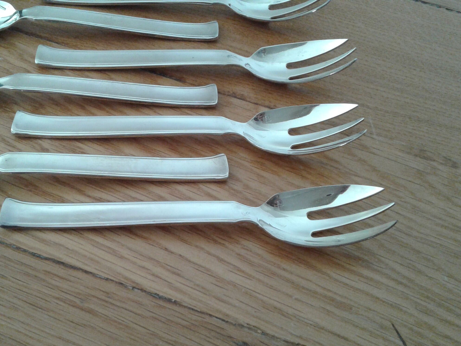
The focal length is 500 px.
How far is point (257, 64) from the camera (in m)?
0.235
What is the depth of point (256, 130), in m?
0.212
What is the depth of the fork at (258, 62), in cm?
24.5
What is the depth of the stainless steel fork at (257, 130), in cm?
22.2
